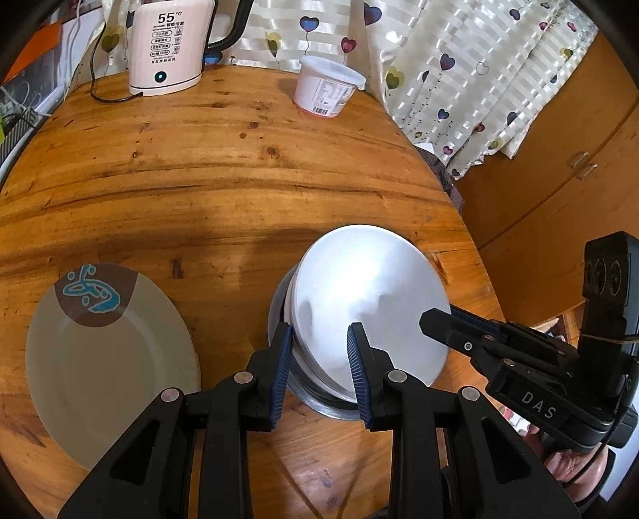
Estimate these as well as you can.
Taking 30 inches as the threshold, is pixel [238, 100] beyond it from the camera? No
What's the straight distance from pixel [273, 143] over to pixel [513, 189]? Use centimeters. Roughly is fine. Roughly 94 centimeters.
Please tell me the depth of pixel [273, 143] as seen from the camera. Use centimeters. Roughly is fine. About 29 centimeters.
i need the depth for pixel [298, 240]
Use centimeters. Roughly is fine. I'd estimate 23 centimeters.
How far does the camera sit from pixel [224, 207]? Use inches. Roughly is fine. Pixel [224, 207] sits about 9 inches away.
